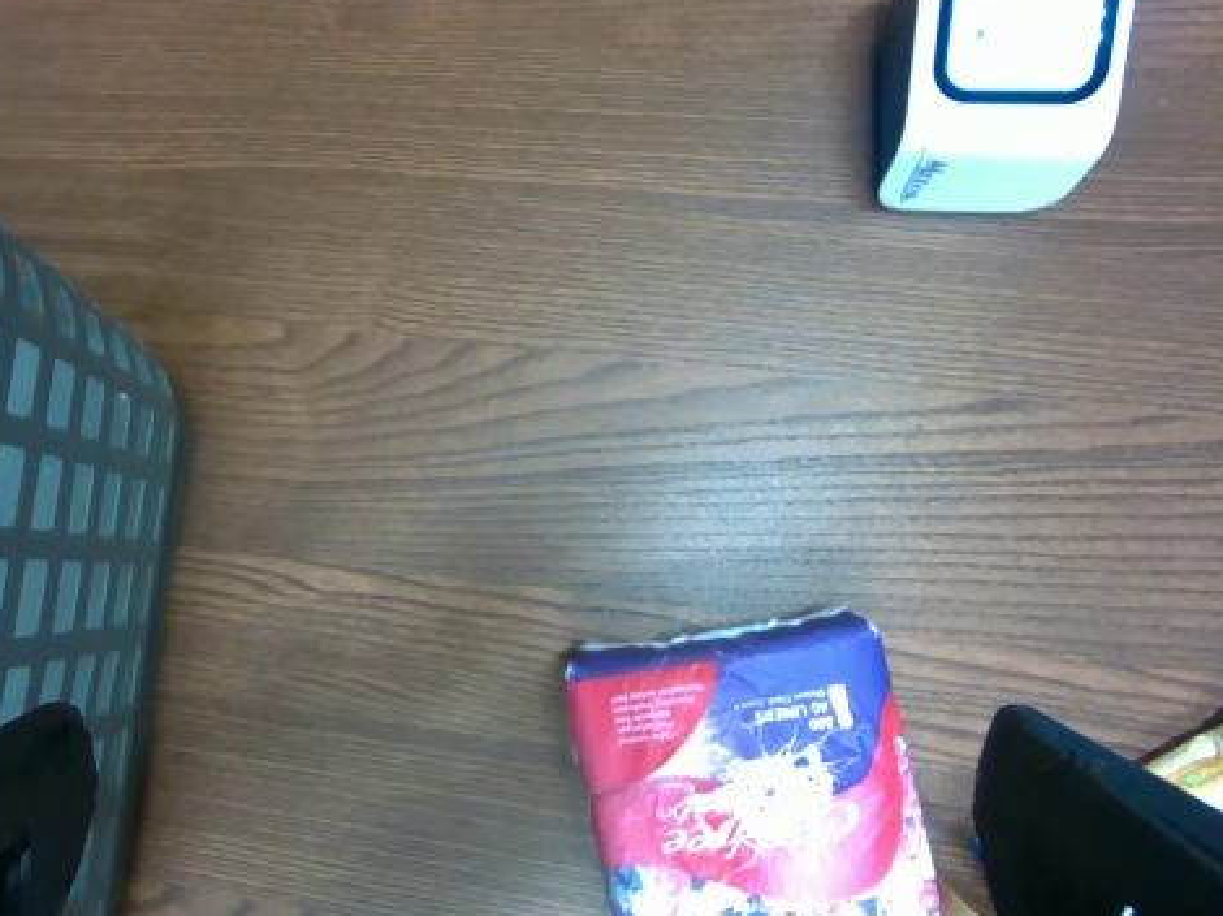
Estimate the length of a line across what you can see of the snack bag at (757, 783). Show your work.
Actual size ≈ 12.8 cm
Edge pixels: (594, 807), (906, 762)
Apparent size = sqrt((906 - 594)^2 + (807 - 762)^2) = 315 px
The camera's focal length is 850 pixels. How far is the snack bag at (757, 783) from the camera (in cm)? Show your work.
Depth = focal length * actual size / apparent size = 850 * 12.8 / 315 = 34.5 cm
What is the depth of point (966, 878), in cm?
37.9
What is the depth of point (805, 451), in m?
0.42
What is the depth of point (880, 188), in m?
0.42
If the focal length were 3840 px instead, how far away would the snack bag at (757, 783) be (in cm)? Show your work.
Depth = focal length * actual size / apparent size = 3840 * 12.8 / 315 = 156.0 cm
